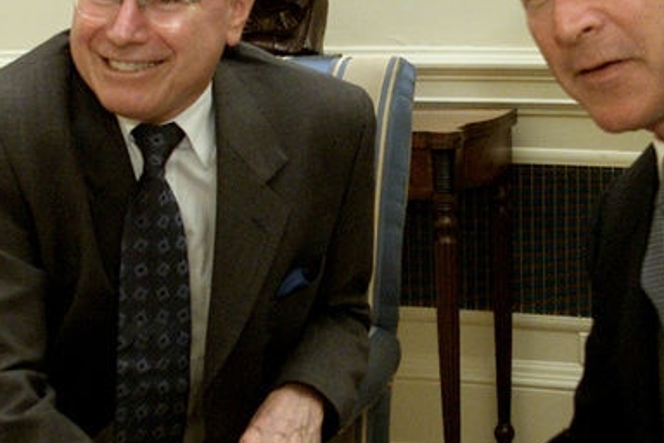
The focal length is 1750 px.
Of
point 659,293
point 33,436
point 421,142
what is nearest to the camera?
point 659,293

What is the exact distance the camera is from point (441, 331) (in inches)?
153

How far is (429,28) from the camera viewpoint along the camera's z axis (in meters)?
4.23

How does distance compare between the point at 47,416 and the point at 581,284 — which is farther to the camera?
the point at 581,284

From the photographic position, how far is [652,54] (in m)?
1.72

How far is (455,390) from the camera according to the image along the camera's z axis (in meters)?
3.97

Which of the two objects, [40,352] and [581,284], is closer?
[40,352]

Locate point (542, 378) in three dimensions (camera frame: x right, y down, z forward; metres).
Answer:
(0.52, 0.39, 4.31)

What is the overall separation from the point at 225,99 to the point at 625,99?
0.90 meters

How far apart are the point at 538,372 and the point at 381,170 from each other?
1.64 meters

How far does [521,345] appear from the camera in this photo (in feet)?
14.2

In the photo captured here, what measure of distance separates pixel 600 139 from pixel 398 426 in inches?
36.3

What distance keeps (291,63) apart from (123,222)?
45cm

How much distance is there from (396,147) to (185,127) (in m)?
0.46

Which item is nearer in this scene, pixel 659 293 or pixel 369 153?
pixel 659 293

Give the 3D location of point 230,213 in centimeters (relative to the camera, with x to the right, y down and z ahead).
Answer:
(-14, -1, 244)

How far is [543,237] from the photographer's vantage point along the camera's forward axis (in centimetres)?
424

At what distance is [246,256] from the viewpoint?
7.95ft

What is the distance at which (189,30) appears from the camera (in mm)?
2423

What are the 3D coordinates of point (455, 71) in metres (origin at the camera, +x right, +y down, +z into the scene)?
(0.30, -0.36, 4.19)

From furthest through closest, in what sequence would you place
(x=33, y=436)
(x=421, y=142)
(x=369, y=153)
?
(x=421, y=142)
(x=369, y=153)
(x=33, y=436)

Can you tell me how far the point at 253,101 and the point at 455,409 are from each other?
1616mm

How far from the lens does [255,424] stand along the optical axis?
7.91ft
